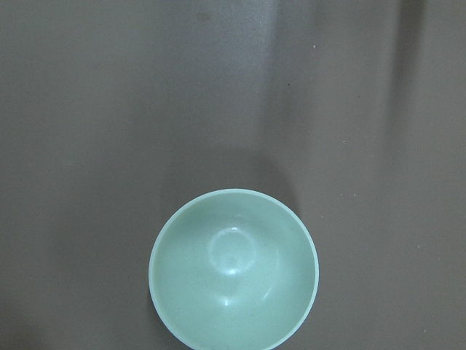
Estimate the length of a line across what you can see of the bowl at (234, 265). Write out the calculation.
True size ≈ 13.5 cm
Opposite edges: (148, 269), (317, 269)
Size in pixels = 317 − 148 = 169 px
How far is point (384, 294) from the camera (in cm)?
33.2
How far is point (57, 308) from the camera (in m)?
0.316
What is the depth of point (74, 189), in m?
0.316
